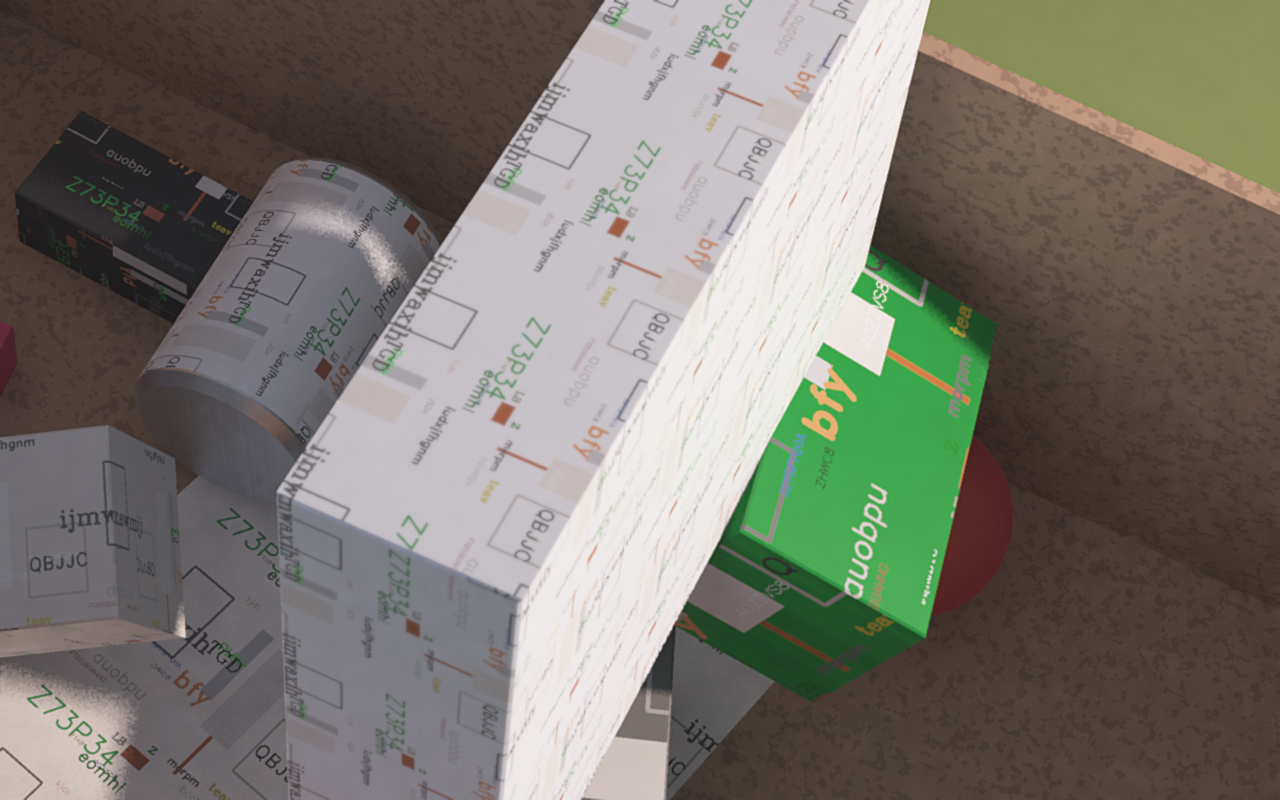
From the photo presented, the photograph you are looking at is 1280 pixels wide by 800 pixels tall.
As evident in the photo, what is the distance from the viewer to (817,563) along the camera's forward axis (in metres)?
0.827

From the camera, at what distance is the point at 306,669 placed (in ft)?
2.088

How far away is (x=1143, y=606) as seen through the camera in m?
1.014

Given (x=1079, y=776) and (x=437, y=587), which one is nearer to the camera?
(x=437, y=587)

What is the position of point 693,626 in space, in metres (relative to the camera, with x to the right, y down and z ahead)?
(0.018, 0.074, 0.868)

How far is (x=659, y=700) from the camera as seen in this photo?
2.897 feet

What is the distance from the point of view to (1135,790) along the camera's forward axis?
0.976 meters

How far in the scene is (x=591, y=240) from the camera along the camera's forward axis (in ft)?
2.075

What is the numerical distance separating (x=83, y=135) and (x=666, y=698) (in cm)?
31.9

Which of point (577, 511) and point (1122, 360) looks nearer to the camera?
point (577, 511)

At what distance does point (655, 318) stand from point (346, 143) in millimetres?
442

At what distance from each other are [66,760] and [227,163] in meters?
0.256

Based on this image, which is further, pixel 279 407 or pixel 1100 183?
pixel 279 407

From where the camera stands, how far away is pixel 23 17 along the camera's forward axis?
1.064 metres

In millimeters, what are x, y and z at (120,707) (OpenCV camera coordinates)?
(-183, 108, 934)

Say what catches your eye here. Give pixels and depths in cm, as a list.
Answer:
- can (283, 323): 93.3 cm

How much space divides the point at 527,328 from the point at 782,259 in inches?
4.98

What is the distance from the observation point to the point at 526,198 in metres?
0.638
